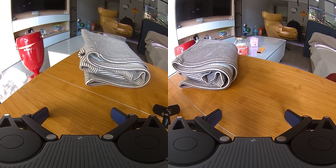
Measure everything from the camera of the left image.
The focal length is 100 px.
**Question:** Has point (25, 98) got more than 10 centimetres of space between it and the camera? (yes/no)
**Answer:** yes

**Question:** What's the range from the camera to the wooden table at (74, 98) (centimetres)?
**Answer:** approximately 18.0 centimetres

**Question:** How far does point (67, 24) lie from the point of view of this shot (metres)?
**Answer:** approximately 2.371 metres

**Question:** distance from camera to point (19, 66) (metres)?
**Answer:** approximately 1.343 metres

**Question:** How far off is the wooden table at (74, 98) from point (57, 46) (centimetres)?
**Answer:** approximately 74.2 centimetres

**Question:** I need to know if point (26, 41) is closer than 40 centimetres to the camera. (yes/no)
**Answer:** no

